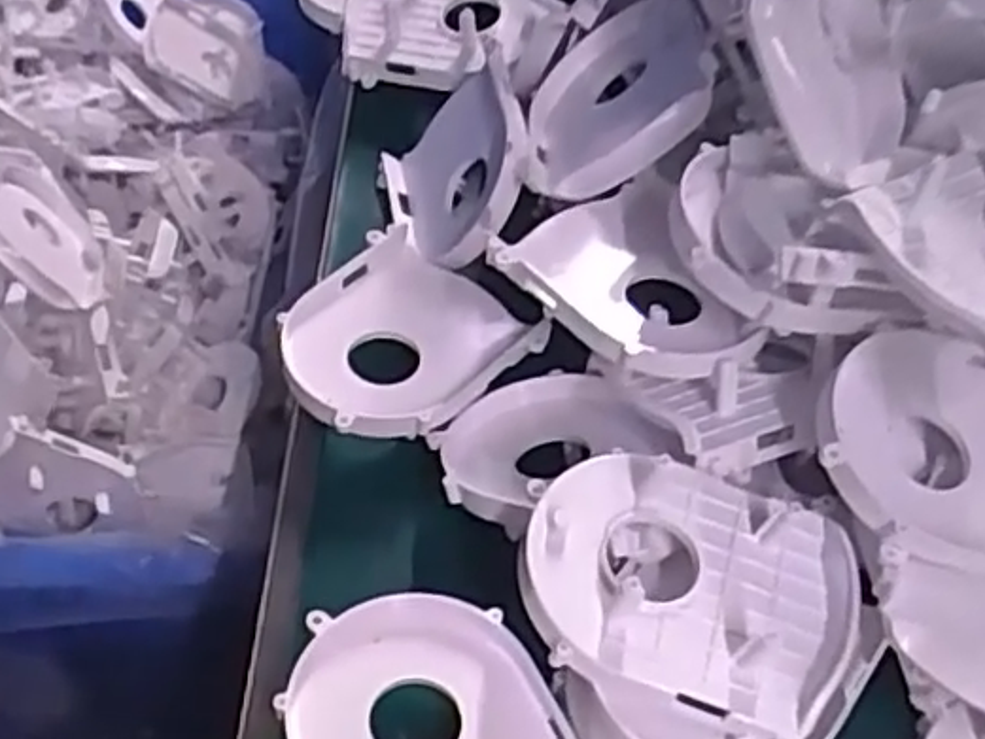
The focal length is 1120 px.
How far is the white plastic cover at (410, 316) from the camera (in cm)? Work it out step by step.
Endpoints: (313, 416), (475, 283)
Actual size ≈ 6.8 cm
Size in pixels = √((475 − 313)² + (416 − 283)²) = 210 px
Depth = focal length × actual size / size in pixels = 1120 × 6.8 / 210 = 36.3 cm
